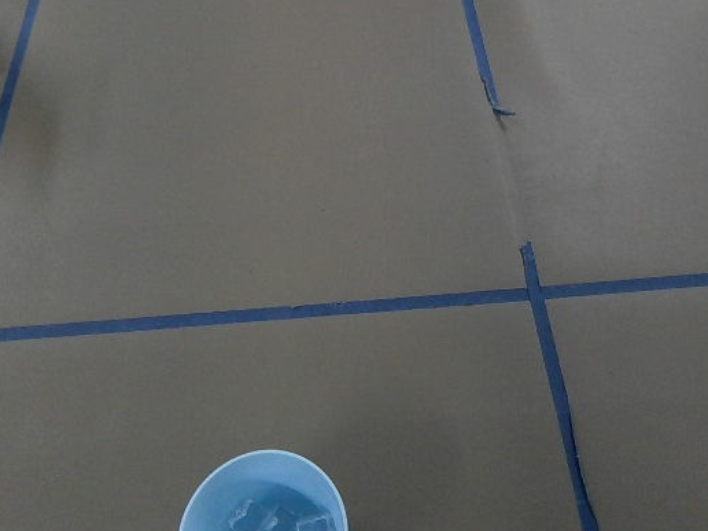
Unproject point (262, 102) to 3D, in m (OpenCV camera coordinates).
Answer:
(-0.075, -0.135, 0.527)

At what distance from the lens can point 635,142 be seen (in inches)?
19.51

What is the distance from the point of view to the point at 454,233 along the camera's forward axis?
46.1 cm

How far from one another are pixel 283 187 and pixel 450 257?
0.138m

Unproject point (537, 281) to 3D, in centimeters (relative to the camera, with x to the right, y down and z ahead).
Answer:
(12.7, 1.1, 44.1)

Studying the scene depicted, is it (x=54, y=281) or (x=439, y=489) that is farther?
(x=54, y=281)

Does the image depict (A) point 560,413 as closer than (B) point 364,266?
Yes

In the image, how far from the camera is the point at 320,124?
51.4 cm

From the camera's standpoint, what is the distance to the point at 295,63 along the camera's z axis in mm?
547

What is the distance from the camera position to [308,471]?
1.031 feet

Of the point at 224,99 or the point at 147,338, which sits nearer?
the point at 147,338

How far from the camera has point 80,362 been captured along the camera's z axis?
0.424 meters

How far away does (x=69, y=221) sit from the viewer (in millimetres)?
477

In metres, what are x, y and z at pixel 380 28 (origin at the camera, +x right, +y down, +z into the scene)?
(0.024, -0.211, 0.564)

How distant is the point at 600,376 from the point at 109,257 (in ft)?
1.138

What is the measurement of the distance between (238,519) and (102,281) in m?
0.202

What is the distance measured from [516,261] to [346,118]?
0.181m

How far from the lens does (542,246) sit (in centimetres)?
45.4

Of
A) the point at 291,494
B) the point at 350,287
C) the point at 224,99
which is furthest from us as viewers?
the point at 224,99

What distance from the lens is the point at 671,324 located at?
0.422 m

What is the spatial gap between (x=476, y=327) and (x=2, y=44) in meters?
0.480

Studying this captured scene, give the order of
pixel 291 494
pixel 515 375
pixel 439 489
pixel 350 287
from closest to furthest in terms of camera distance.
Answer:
pixel 291 494, pixel 439 489, pixel 515 375, pixel 350 287

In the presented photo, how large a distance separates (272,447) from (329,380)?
0.054 m
